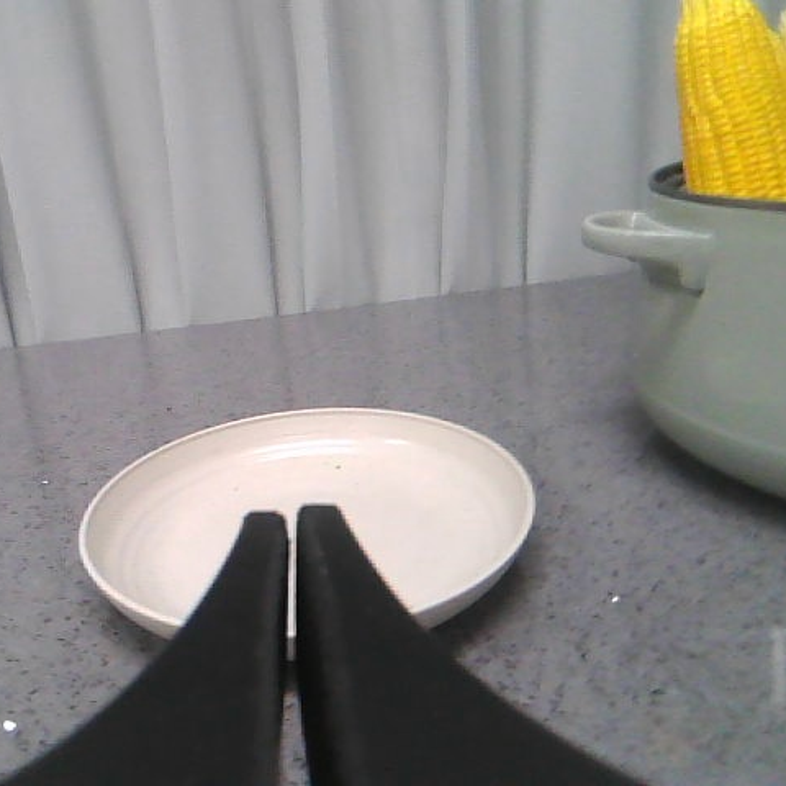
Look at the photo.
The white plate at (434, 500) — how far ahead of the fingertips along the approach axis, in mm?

About 234 mm.

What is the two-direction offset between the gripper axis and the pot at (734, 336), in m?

0.190 m to the right, 0.044 m down.

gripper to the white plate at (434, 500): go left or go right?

Right.

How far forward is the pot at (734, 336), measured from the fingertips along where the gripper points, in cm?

About 21.7 cm.

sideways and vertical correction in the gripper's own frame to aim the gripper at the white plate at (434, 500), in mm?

74 mm to the right, 132 mm down.

